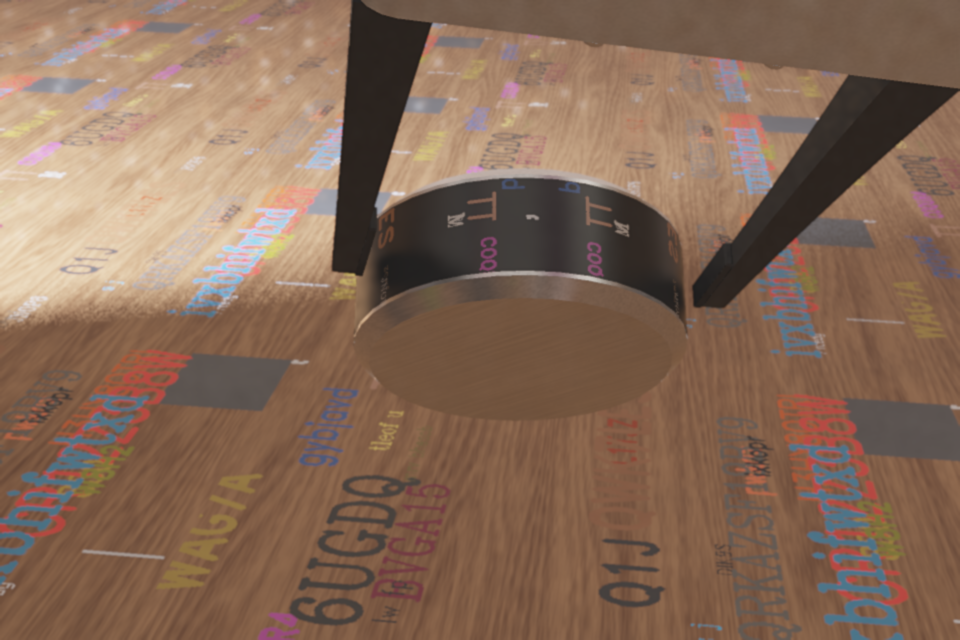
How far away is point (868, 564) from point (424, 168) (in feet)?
2.019

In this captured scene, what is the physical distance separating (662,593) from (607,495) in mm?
81

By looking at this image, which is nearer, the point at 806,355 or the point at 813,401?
the point at 813,401

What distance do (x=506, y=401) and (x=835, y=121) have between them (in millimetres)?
131

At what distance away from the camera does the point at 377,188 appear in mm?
340

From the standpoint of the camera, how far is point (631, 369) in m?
0.395

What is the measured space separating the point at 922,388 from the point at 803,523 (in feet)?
0.569

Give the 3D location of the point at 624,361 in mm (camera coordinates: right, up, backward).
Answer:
(37, -11, -391)

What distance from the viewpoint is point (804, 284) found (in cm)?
91.3

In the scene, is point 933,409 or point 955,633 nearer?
point 955,633

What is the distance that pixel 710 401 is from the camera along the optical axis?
2.430 ft

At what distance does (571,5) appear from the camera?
26.1 centimetres

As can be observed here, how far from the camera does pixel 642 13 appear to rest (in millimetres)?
263

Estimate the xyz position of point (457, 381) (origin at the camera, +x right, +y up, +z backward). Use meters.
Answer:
(-0.006, -0.016, -0.403)

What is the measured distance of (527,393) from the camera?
16.13 inches

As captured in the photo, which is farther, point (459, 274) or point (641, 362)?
point (641, 362)

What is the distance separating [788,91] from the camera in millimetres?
1457
